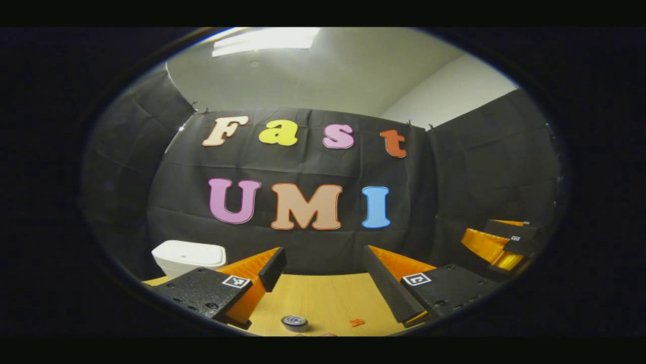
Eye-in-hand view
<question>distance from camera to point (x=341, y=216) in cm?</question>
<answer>From the viewpoint of this photo, point (x=341, y=216) is 78.6cm away.</answer>
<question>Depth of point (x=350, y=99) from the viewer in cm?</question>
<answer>The depth at point (x=350, y=99) is 227.1cm.</answer>
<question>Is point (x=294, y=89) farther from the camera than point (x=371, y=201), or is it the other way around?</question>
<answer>Of point (x=294, y=89) and point (x=371, y=201), the one with the larger depth is point (x=294, y=89).</answer>
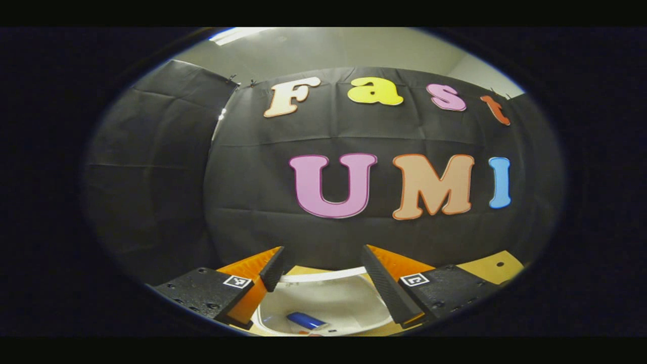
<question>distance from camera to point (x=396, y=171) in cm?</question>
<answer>From the viewpoint of this photo, point (x=396, y=171) is 51.9cm away.</answer>
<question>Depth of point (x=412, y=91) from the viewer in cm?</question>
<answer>The depth at point (x=412, y=91) is 55.0cm.</answer>
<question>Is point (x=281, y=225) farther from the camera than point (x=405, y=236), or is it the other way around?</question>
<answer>Of point (x=281, y=225) and point (x=405, y=236), the one with the larger depth is point (x=281, y=225).</answer>
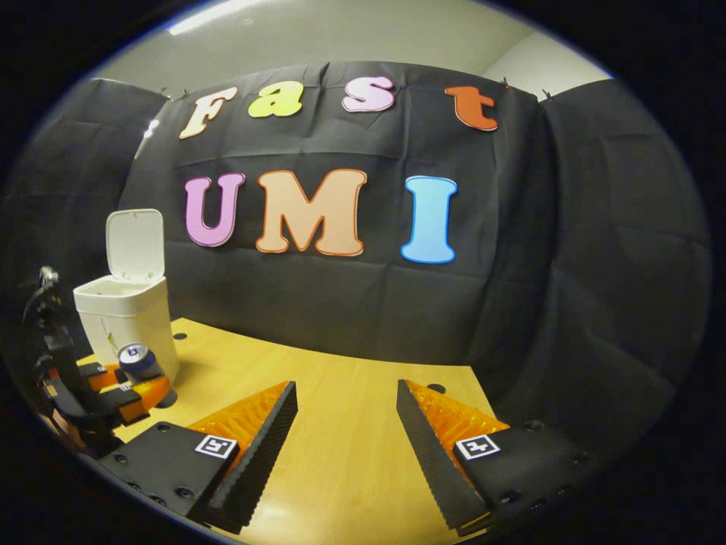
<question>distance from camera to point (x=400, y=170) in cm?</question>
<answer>From the viewpoint of this photo, point (x=400, y=170) is 70.2cm away.</answer>
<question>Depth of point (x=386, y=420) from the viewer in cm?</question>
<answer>The depth at point (x=386, y=420) is 46.7cm.</answer>
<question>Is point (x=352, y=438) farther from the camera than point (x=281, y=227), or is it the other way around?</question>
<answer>Of point (x=352, y=438) and point (x=281, y=227), the one with the larger depth is point (x=281, y=227).</answer>
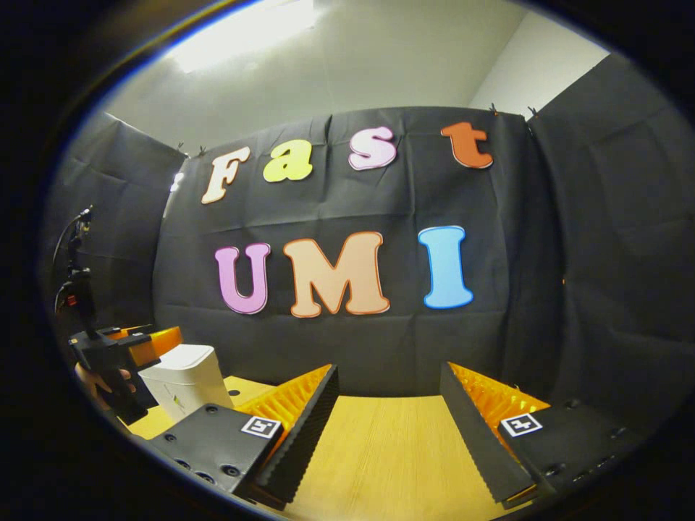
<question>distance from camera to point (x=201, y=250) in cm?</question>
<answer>From the viewpoint of this photo, point (x=201, y=250) is 94.2cm away.</answer>
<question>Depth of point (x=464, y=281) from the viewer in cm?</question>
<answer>The depth at point (x=464, y=281) is 68.2cm.</answer>
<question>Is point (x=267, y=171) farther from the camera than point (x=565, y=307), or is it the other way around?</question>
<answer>Of point (x=267, y=171) and point (x=565, y=307), the one with the larger depth is point (x=267, y=171).</answer>
